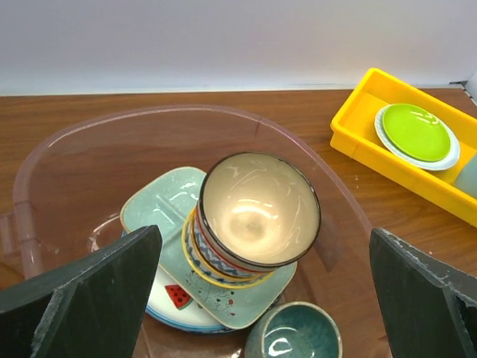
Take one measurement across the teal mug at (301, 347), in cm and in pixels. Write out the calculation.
Actual span ≈ 10.8 cm
Endpoints: (245, 347), (341, 347)
Span in the image = 341 - 245 = 96 px
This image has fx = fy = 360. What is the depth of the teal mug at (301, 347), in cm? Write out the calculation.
Depth = focal length · actual span / span in the image = 360 · 10.8 / 96 = 40.5 cm
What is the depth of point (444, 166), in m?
0.69
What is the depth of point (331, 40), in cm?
75.5
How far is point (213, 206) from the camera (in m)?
0.38
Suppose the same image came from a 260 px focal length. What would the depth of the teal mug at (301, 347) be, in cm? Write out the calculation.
Depth = focal length · actual span / span in the image = 260 · 10.8 / 96 = 29.2 cm
